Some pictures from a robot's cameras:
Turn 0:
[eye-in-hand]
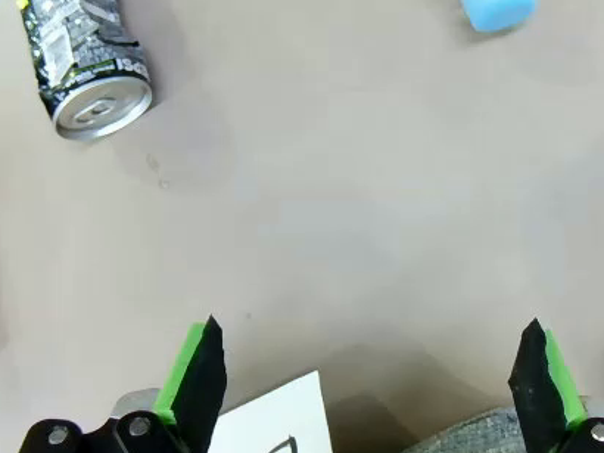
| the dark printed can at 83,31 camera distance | 230 mm |
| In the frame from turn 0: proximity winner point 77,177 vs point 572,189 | Point 572,189 |
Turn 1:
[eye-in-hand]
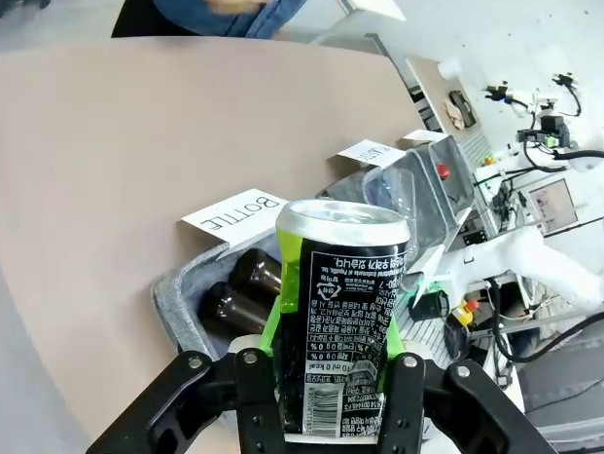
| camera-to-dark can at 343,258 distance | 112 mm |
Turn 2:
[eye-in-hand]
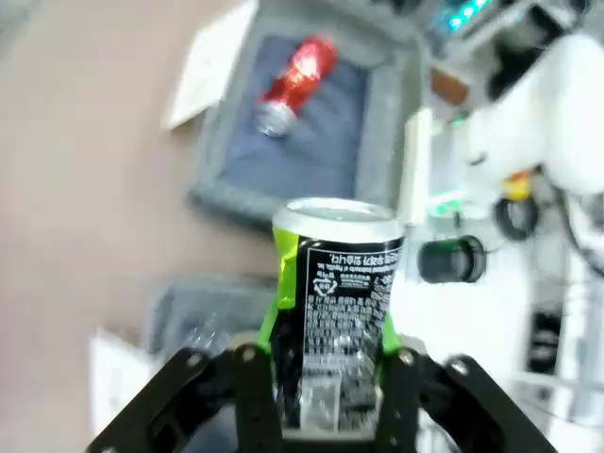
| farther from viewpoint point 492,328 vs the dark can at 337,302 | Point 492,328 |
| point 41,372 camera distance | 274 mm |
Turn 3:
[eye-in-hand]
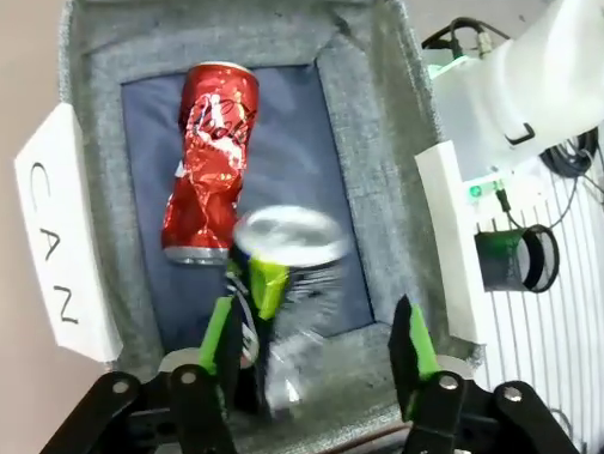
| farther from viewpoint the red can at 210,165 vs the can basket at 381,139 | The can basket |
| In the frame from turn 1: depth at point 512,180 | 2535 mm |
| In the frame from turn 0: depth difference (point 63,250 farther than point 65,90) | 45 mm |
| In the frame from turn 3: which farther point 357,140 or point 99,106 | Point 357,140 |
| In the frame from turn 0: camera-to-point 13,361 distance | 277 mm |
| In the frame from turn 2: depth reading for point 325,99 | 417 mm |
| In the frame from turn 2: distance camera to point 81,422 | 281 mm |
